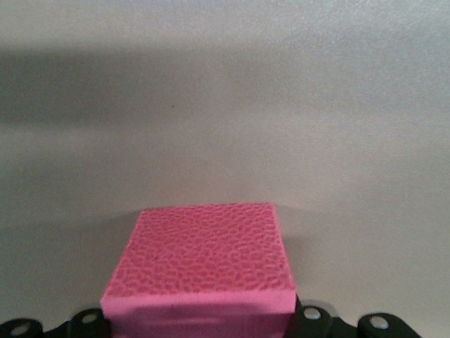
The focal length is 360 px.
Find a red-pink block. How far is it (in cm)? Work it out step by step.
Location: (200, 296)
Edges: (107, 286), (294, 286)
Apparent size = 294 − 107 = 187 px
Real size ≈ 5.9 cm
Depth = focal length × real size ÷ apparent size = 360 × 5.9 ÷ 187 = 11.4 cm
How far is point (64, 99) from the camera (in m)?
0.145
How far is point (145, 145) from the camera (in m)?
0.153
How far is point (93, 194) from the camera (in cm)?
16.0
